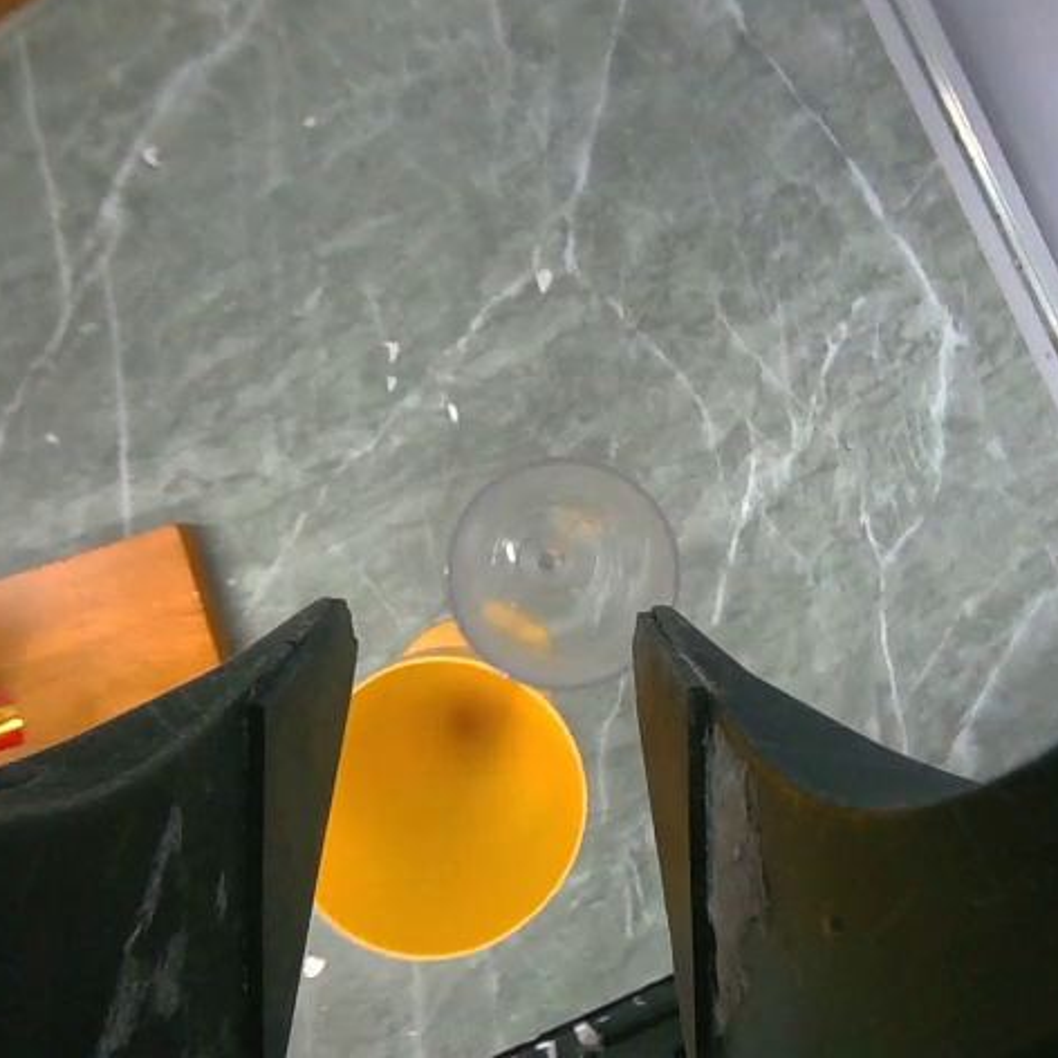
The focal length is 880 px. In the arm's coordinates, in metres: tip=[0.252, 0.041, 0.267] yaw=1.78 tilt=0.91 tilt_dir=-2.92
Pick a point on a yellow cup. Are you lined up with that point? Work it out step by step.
Yellow cup: at (458, 801)
Spot straight below the gripper: (534, 567)
Error right in the picture ≈ -0.023 m
Error up in the picture ≈ -0.074 m
Picture right, in the arm's axes = (cos(yaw), sin(yaw)) = (cos(1.78), sin(1.78)) = (-0.208, 0.978)
Picture up, in the arm's axes = (-sin(yaw), cos(yaw)) = (-0.978, -0.208)
Move = error right × picture right + error up × picture up = -0.023 × (-0.208, 0.978) + (-0.074) × (-0.978, -0.208) = (0.077, -0.007) m
Goal = tip + move = (0.252, 0.041) + (0.077, -0.007) = (0.329, 0.034) m
Length of the move = √(0.077² + (-0.007)²) = 0.077 m
Lined up (within 0.02 m)? 0.077 ≥ 0.02, so no
